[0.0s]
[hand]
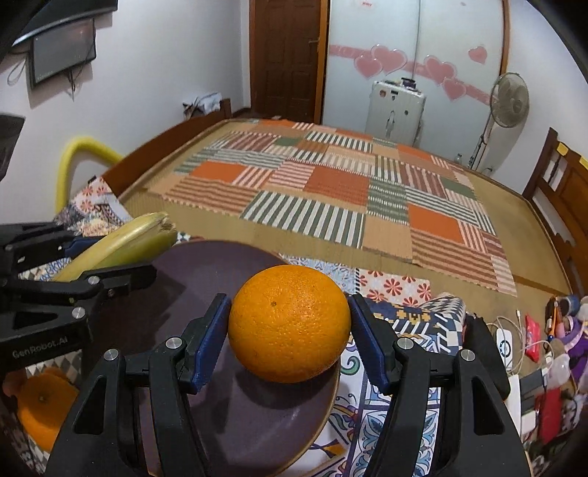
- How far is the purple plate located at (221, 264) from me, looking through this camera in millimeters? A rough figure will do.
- 186mm
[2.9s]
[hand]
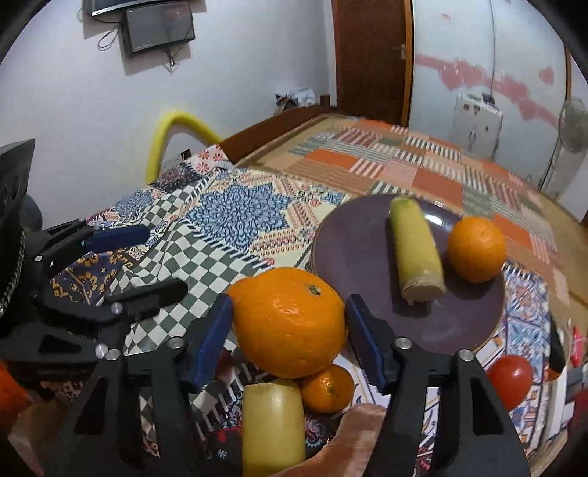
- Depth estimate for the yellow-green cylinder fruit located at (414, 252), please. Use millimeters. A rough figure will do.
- 156mm
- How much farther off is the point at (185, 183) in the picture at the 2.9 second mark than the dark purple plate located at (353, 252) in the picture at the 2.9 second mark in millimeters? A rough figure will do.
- 363mm
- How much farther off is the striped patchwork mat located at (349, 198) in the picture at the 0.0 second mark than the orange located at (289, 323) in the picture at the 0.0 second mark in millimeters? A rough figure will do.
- 511mm
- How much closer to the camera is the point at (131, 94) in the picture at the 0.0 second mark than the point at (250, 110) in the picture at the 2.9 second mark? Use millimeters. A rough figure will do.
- 543mm
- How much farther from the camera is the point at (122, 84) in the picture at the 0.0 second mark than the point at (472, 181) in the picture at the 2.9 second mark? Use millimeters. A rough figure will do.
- 214mm
